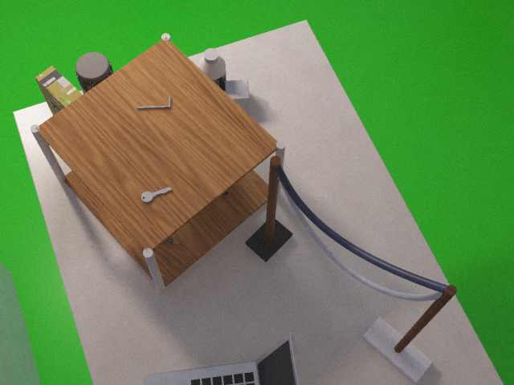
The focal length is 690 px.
The key at (152, 195) and the cube at (238, 92): which of them is farther from the lens?
cube

depth of point (113, 42)
[feet]
8.4

Estimate the camera's range to point (401, 377). [feet]
4.1

How far off is point (112, 102) from whoever took this picture? [feet]
4.1

2 ft: is point (122, 339) farther than that from the camera?
Yes.

Depth comparison between point (214, 281) and point (113, 45): which is farther?
point (113, 45)

is the camera less than 5 ft away from point (158, 122)
Yes.

So how far is the cube at (238, 92) from the key at (152, 195)? [feet]
1.2

